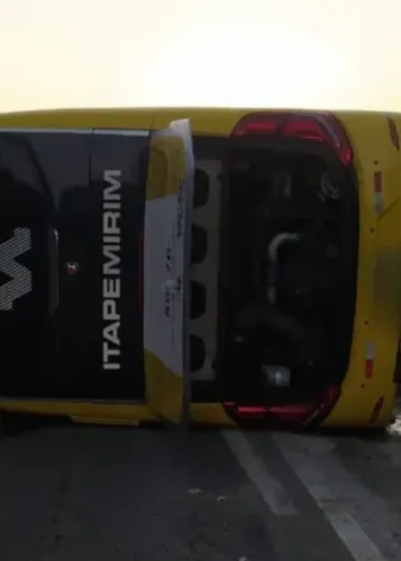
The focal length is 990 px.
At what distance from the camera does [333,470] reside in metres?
6.21

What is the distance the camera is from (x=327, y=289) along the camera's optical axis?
21.4 ft

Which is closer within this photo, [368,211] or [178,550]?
[178,550]

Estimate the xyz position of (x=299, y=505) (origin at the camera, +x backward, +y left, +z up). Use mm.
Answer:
(-5447, -544, -1239)

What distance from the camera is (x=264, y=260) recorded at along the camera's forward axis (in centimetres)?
680

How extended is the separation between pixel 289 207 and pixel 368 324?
40.5 inches

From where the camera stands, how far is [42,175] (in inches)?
245

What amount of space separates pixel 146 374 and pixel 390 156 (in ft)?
6.72

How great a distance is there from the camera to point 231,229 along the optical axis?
6809 millimetres

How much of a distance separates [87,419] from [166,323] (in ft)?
3.43

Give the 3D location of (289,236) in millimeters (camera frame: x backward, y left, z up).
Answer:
(-6798, -611, 301)

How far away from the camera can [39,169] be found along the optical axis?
621 centimetres

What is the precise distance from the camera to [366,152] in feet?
20.3

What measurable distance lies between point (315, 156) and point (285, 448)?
202cm

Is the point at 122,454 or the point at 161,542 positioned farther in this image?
the point at 122,454

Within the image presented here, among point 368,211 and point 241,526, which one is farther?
point 368,211

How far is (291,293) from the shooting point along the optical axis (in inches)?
264

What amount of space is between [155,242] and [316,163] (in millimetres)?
1353

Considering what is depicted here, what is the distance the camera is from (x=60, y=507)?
5.45 m

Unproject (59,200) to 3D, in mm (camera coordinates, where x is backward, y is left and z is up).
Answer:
(-6236, 893, 508)

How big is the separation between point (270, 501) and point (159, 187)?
196 cm
